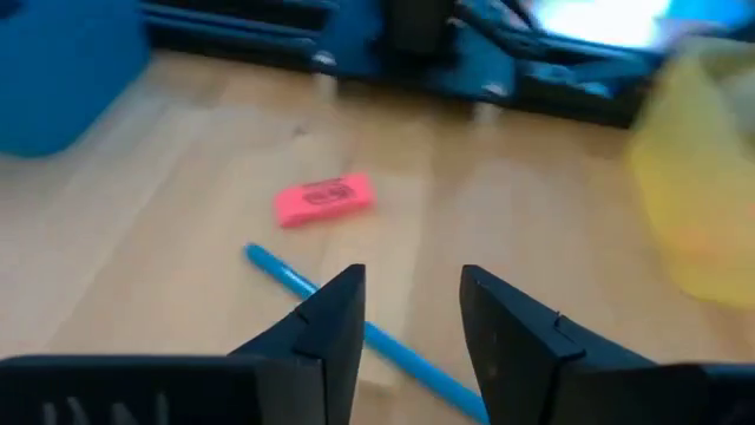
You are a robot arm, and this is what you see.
Which half of the picture (right or left) would you mask so that the yellow bin at (693, 142) stays visible? Left.
Tapping the yellow bin at (693, 142) on its right edge sends it which way, away from the centre or toward the centre of the image? Toward the centre.
Suppose the blue pencil at (457, 394) is rotated so it points at the pink eraser at (313, 201). Does it then point right or left in the camera's view? Left.
If the blue pencil at (457, 394) were knocked directly away from the pink eraser at (313, 201), would it slide toward the left or right edge of the picture? Right.
